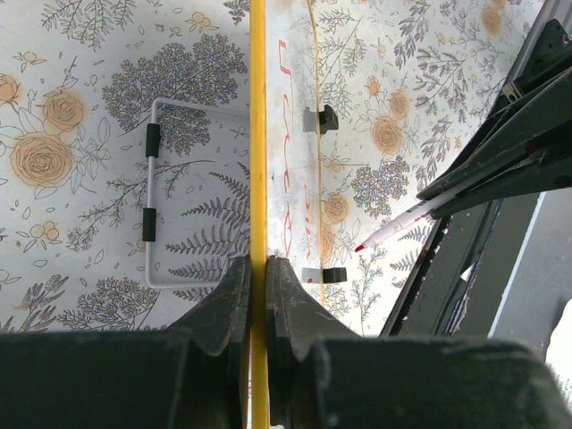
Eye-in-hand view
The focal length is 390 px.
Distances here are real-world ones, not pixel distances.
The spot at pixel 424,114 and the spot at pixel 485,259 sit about 18.9 cm from each other.
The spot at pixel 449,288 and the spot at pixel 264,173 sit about 37.2 cm from each other.
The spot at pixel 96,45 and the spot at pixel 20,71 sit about 5.9 cm from each other.
